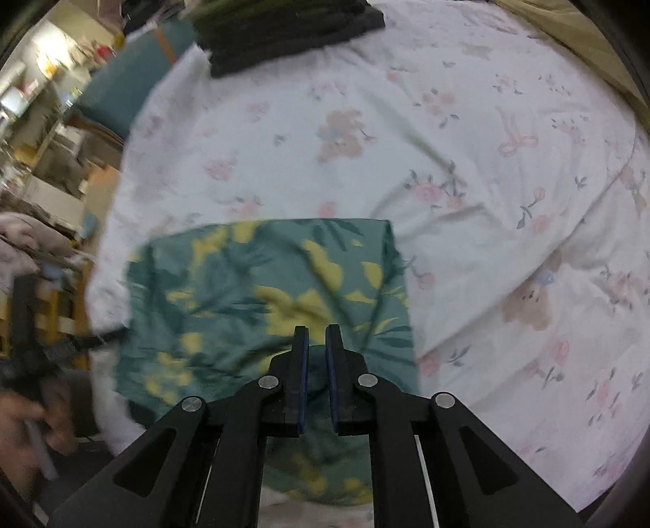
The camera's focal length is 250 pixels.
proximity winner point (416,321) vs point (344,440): Point (344,440).
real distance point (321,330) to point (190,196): 23 cm.
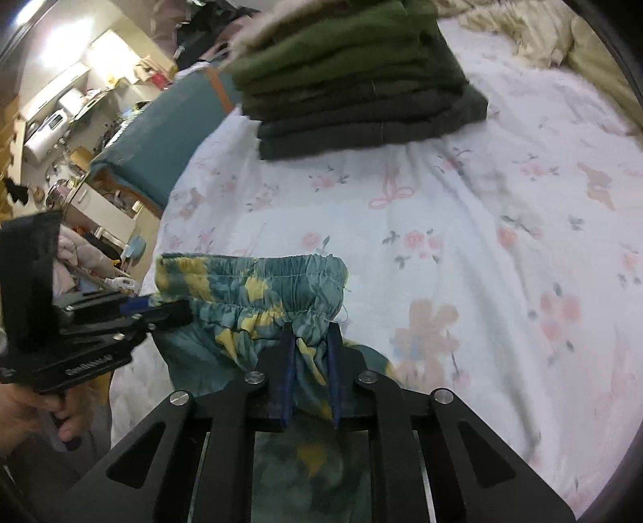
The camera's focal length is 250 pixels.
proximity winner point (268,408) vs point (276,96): Point (268,408).
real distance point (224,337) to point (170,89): 66 cm.
